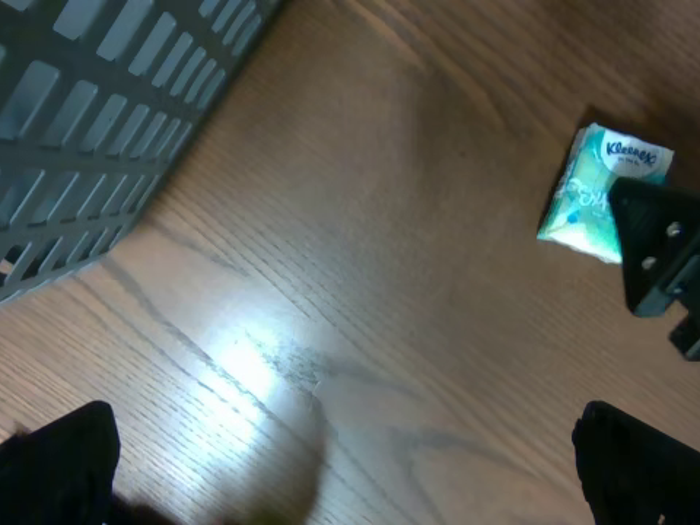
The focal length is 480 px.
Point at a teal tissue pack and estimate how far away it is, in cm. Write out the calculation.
Position in the image: (608, 155)
Edges: (584, 251), (629, 135)
Apparent size = sqrt((629 - 584)^2 + (251 - 135)^2) = 124 px
Real size ≈ 7.3 cm
Depth = focal length * real size / apparent size = 480 * 7.3 / 124 = 28.3 cm
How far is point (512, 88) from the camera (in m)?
0.31
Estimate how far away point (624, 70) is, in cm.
30.3
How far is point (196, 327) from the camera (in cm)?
33.9
